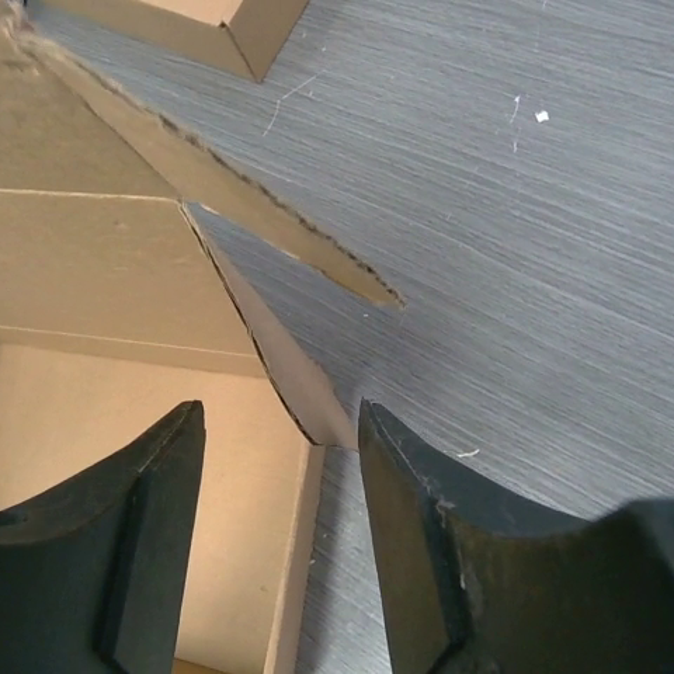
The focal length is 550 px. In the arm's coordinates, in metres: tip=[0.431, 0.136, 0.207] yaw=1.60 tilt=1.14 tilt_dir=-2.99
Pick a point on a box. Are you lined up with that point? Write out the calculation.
Box: at (18, 218)
Where the gripper would land if lowered vertically: (364, 451)
Error right in the image ≈ -0.066 m
Error up in the image ≈ 0.051 m
Image right, in the arm's axes = (cos(yaw), sin(yaw)) = (cos(1.60), sin(1.60)) = (-0.029, 1.000)
Image up, in the arm's axes = (-sin(yaw), cos(yaw)) = (-1.000, -0.029)
Move = error right × image right + error up × image up = -0.066 × (-0.029, 1.000) + 0.051 × (-1.000, -0.029) = (-0.049, -0.067) m
Goal = tip + move = (0.431, 0.136) + (-0.049, -0.067) = (0.382, 0.069) m
Distance to move = √((-0.049)² + (-0.067)²) = 0.083 m
Lined up (within 0.02 m)? 0.083 ≥ 0.02, so no
